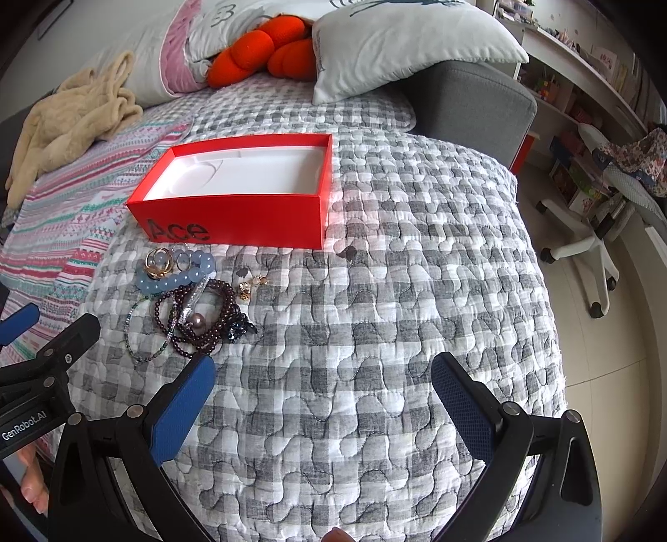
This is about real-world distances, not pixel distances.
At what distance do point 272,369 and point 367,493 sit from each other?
0.104m

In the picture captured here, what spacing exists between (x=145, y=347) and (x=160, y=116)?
0.712 meters

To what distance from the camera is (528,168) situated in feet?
3.309

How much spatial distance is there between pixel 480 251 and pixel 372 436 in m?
0.185

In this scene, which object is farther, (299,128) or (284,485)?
(299,128)

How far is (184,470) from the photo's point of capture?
0.118 meters

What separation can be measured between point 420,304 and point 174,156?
29.0cm

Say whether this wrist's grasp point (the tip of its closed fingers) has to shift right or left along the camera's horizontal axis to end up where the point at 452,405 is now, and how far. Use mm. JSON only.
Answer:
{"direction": "right", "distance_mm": 47}

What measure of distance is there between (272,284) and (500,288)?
0.640 ft

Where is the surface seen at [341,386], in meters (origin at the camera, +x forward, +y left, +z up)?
(0.152, -0.010, -0.066)

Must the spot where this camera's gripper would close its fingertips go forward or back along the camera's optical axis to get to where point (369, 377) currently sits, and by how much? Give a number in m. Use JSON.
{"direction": "forward", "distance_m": 0.026}

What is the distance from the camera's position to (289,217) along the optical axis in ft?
0.587

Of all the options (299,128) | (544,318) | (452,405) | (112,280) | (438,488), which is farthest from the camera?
(299,128)

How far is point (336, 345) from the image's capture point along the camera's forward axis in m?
0.167

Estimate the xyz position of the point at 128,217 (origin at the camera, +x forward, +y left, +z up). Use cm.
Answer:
(25.3, 25.7, 8.4)

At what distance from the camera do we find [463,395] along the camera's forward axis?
74 millimetres

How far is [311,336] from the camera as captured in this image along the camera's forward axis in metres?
0.173

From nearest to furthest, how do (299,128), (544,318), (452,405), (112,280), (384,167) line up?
1. (452,405)
2. (544,318)
3. (112,280)
4. (384,167)
5. (299,128)

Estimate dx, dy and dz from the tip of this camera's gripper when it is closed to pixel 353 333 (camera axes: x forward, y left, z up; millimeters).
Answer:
(43, -18, 1)

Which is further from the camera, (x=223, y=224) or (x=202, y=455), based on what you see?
(x=223, y=224)

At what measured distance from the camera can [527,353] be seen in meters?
0.157

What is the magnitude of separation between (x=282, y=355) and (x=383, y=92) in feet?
1.832

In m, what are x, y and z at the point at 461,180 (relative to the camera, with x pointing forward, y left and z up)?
(0.260, -0.162, 0.122)

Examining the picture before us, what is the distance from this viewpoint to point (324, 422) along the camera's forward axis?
14.1 centimetres

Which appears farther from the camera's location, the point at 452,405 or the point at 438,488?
the point at 438,488

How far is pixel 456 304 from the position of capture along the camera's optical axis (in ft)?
0.598

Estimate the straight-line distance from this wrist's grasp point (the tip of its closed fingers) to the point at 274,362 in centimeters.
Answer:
5.2
